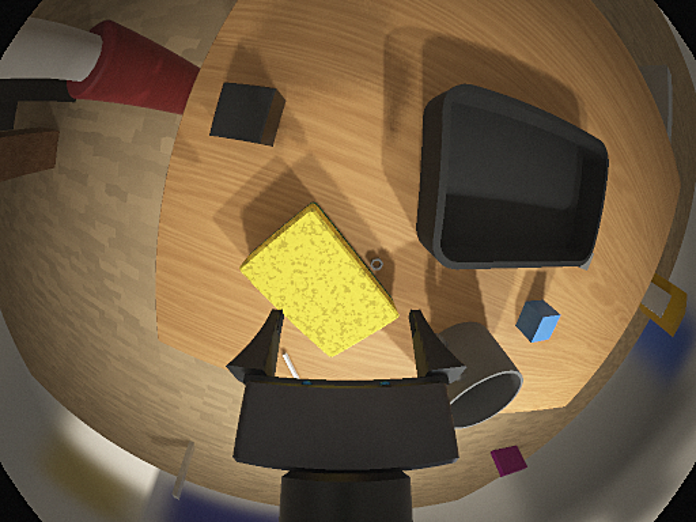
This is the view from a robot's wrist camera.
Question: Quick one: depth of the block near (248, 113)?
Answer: 12.6 cm.

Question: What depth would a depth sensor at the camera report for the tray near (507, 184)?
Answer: 18.5 cm.

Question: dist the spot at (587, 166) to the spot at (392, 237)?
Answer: 24.3 cm.

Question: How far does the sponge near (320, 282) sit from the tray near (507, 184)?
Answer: 18.3 cm.

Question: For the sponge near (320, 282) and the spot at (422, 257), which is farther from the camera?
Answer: The spot at (422, 257).

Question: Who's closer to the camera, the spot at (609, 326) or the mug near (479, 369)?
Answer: The mug near (479, 369).

